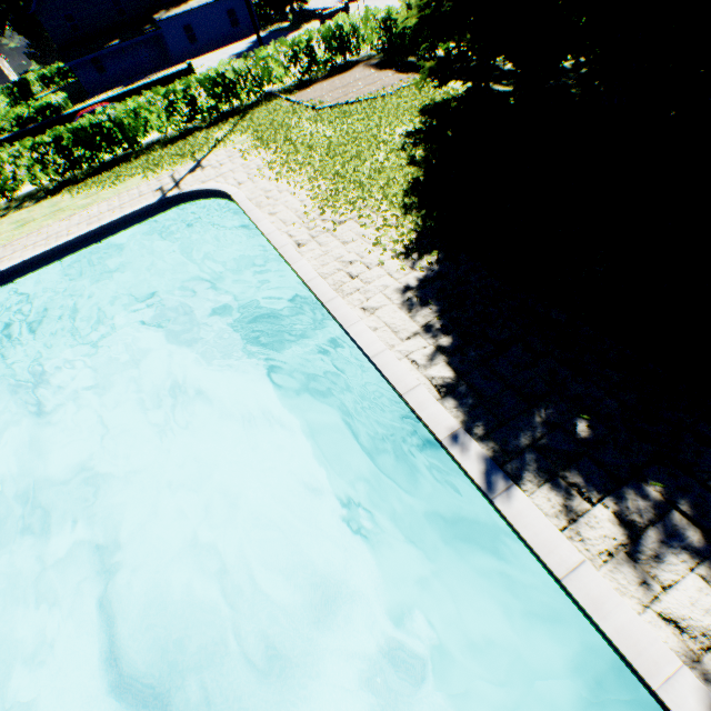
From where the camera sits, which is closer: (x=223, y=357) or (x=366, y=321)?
(x=366, y=321)

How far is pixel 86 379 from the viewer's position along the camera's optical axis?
11344 millimetres

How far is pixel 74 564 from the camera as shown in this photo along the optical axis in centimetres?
704

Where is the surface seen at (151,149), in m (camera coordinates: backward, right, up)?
(-16.59, -9.52, 9.62)

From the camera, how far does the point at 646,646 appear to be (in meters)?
2.80

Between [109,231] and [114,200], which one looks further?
[114,200]

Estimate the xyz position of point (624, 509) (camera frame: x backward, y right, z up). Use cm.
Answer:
(-345, 261, -149)

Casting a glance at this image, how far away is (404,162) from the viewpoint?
9445 mm

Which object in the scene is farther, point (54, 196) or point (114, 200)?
point (54, 196)

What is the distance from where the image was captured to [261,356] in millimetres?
9922

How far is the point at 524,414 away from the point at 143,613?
7005 millimetres

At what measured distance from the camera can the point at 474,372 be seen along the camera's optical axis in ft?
15.8

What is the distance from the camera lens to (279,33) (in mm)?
34938

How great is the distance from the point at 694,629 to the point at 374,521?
13.6ft

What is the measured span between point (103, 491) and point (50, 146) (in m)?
16.2

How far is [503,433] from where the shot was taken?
13.8 feet

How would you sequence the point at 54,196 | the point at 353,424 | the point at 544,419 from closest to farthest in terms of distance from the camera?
1. the point at 544,419
2. the point at 353,424
3. the point at 54,196

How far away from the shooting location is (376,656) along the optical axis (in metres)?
4.93

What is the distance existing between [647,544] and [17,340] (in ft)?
55.7

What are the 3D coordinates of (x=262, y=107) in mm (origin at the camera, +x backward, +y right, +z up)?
(-17016, -4440, 11884)

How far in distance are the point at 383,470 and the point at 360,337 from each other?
2.72 metres

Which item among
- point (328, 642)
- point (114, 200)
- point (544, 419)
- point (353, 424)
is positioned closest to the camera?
point (544, 419)

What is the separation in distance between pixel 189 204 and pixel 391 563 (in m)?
12.5
